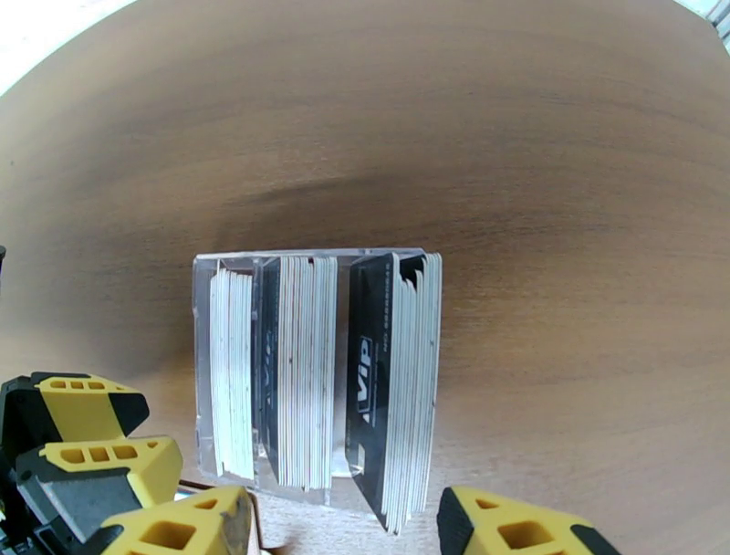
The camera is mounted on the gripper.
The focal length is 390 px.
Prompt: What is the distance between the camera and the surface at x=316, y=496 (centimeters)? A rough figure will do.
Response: 14

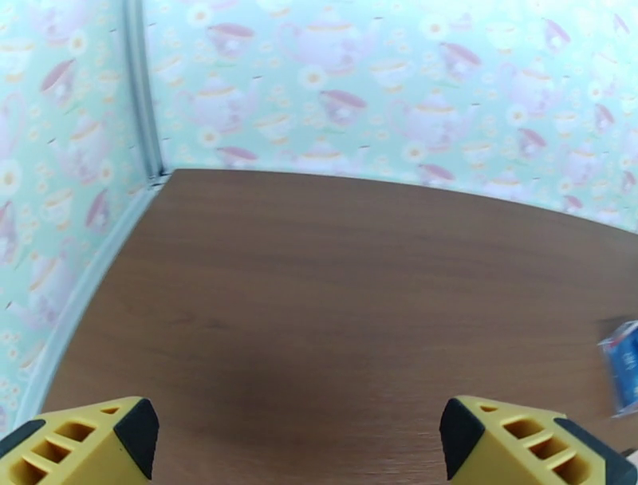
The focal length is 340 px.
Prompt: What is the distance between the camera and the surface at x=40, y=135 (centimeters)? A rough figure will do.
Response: 26

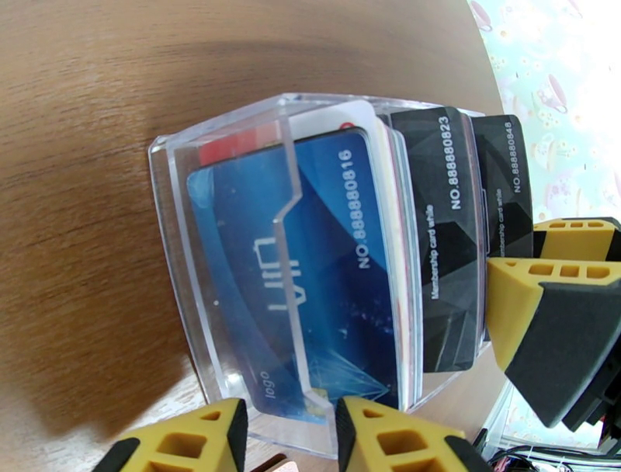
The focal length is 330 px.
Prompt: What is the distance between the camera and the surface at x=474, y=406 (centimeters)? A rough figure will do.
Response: 32

